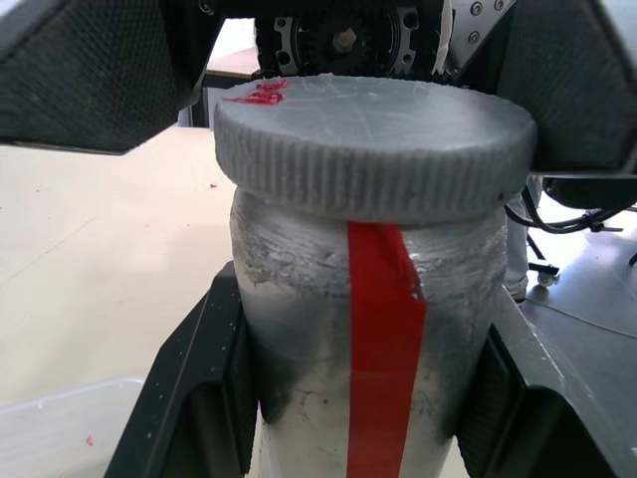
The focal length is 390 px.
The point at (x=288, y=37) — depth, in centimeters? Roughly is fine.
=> 12 cm
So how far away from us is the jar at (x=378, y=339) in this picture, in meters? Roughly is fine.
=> 0.06 m
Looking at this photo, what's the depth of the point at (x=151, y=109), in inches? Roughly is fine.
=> 3 in
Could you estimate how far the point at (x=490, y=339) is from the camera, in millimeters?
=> 65 mm
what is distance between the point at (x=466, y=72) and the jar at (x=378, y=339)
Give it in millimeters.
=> 86 mm
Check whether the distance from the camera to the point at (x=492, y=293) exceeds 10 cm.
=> no
